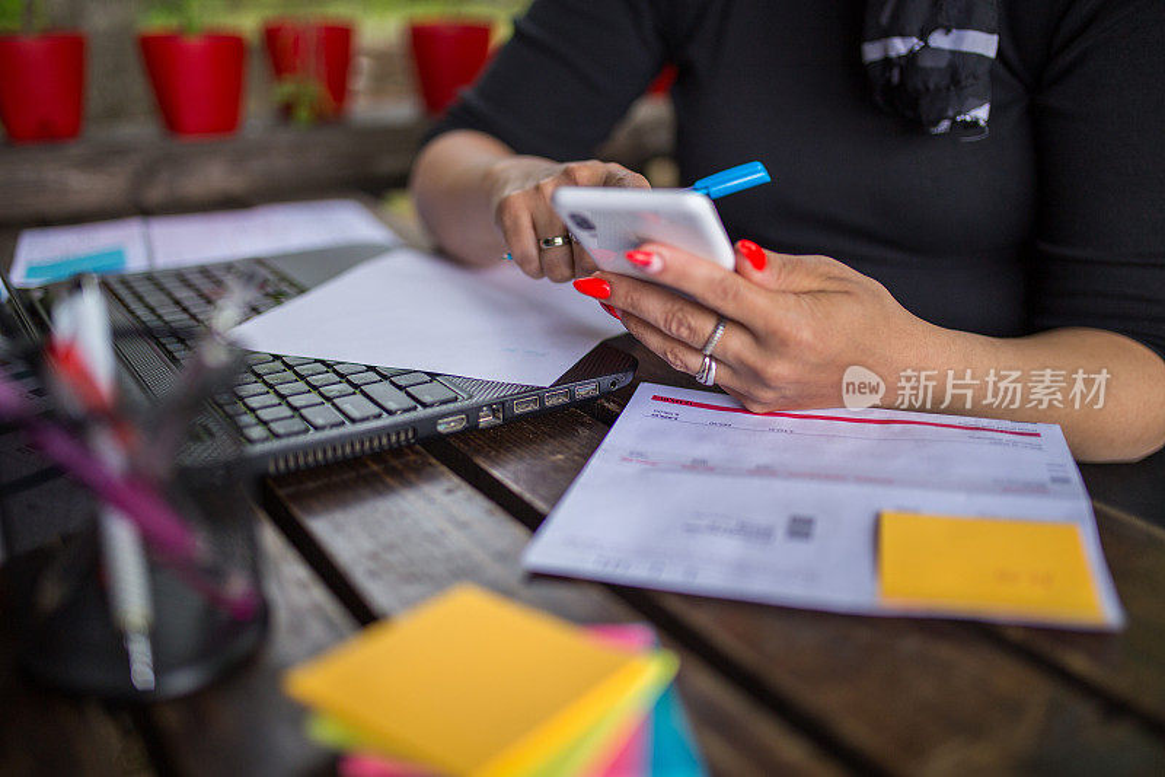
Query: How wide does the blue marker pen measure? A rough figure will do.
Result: 11 mm
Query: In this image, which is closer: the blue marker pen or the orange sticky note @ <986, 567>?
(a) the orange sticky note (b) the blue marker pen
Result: a
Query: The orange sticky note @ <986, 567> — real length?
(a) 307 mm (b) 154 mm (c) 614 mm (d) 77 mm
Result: d
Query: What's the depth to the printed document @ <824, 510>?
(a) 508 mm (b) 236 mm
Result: a
